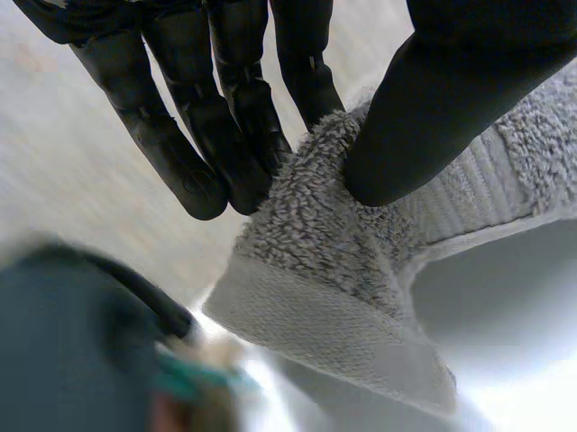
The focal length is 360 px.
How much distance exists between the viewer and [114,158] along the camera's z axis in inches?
19.38

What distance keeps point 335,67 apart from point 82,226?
46.6 centimetres

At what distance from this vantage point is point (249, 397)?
1.015 ft

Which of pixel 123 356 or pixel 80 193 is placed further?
pixel 80 193

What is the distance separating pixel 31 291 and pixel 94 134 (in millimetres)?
389

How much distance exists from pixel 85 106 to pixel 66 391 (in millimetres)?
443

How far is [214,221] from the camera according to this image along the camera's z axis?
56.1 centimetres

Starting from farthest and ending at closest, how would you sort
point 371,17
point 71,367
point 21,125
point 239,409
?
point 371,17
point 21,125
point 239,409
point 71,367

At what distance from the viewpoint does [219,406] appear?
0.296 m

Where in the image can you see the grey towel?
[343, 271]

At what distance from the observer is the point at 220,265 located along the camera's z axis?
0.576 metres

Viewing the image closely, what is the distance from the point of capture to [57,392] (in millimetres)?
127

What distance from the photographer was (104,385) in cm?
13.4

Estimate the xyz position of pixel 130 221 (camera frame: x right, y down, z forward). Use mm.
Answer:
(-232, 4, 513)

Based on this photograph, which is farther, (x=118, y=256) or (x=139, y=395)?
(x=118, y=256)

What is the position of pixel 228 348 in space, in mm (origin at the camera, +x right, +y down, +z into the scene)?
(-62, 133, 361)

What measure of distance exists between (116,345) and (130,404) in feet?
0.100

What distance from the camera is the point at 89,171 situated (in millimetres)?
482
